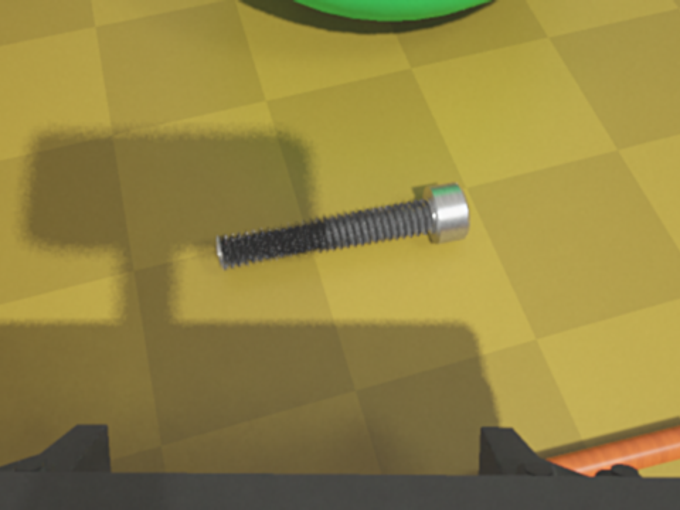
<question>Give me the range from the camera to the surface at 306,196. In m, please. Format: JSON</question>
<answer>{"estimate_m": 0.216}</answer>
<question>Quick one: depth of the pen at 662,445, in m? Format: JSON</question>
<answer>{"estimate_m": 0.171}</answer>
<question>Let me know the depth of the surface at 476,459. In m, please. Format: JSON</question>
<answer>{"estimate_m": 0.177}</answer>
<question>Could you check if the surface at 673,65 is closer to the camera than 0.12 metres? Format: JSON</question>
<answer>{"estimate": false}</answer>
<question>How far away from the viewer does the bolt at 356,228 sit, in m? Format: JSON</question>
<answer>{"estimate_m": 0.195}</answer>
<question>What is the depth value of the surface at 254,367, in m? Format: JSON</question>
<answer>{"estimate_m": 0.188}</answer>
